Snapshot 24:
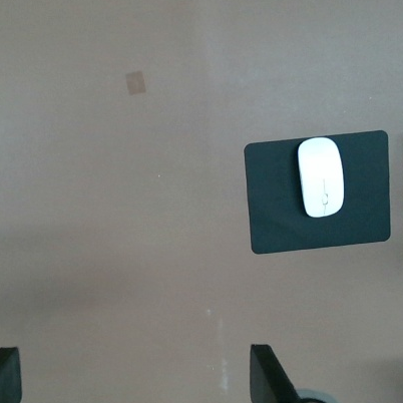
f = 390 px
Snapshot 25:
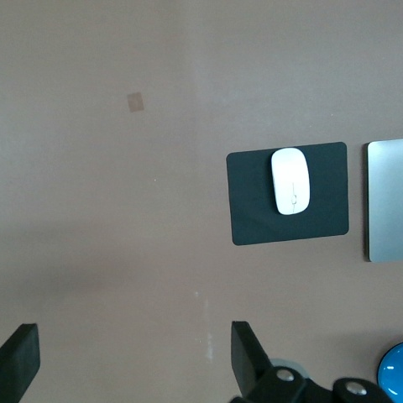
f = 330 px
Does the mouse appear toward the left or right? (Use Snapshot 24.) right
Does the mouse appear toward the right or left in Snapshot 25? right
